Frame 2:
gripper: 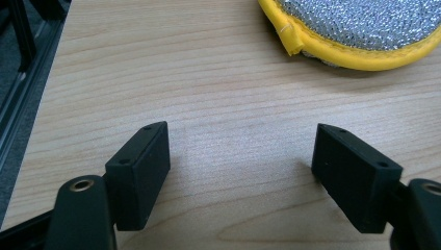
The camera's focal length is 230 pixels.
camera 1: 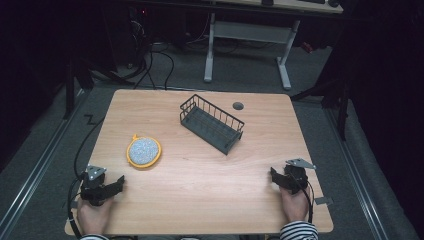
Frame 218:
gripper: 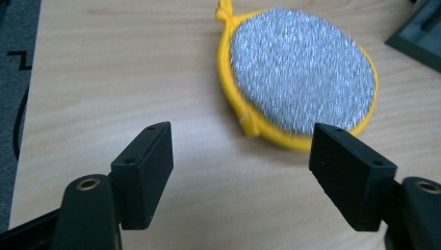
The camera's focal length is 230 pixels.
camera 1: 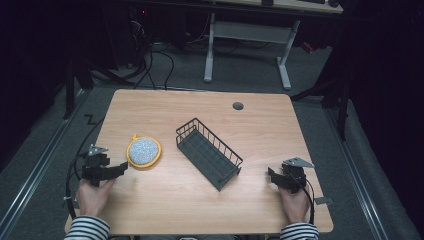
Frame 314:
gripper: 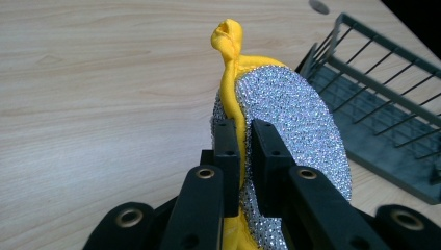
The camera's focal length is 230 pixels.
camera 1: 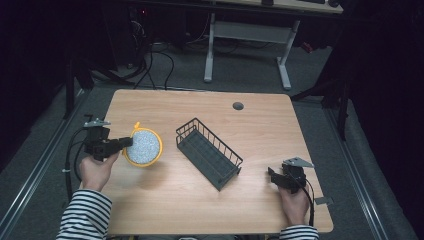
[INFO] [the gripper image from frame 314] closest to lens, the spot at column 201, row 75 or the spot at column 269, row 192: The spot at column 269, row 192.
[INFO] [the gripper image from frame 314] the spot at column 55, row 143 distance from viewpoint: 7.7 inches.
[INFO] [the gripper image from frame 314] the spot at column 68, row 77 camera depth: 9.1 inches.
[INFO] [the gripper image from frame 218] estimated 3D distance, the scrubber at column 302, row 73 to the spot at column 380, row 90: 3.6 inches.
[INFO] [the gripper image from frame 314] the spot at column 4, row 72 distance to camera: 8.4 inches.
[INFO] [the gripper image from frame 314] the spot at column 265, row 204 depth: 3.2 inches.
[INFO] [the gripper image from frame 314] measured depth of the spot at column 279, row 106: 4.5 inches.
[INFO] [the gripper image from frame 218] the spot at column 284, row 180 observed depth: 5.9 inches.
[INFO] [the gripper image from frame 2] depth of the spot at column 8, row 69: 40.1 inches.
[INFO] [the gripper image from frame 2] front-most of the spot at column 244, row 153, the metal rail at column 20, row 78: The spot at column 244, row 153.
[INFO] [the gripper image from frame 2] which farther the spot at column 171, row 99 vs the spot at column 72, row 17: The spot at column 72, row 17.
